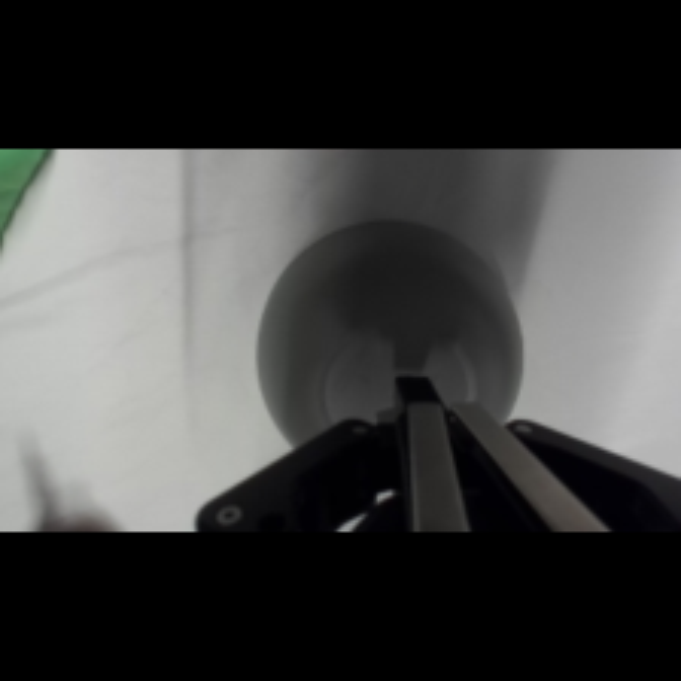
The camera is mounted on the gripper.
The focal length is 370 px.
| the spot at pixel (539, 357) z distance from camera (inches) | 9.9 |
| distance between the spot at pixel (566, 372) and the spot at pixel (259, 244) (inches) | 8.8 |
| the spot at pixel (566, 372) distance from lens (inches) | 10.0 |
